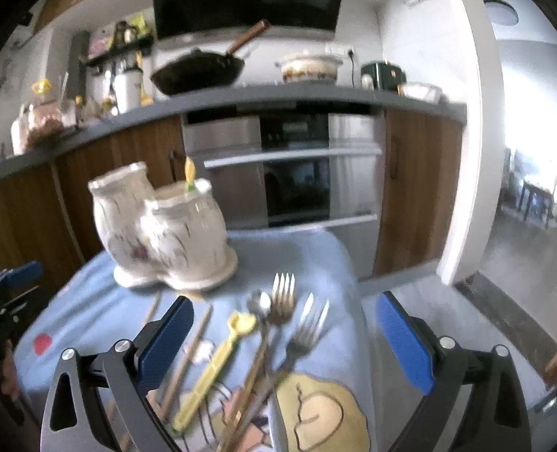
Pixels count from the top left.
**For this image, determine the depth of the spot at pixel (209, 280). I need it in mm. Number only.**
243

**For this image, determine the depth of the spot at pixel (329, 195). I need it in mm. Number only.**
670

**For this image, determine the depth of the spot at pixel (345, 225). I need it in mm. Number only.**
691

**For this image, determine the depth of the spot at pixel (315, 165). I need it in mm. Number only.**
624

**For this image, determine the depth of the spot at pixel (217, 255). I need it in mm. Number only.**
250

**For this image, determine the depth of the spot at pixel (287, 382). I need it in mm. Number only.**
147

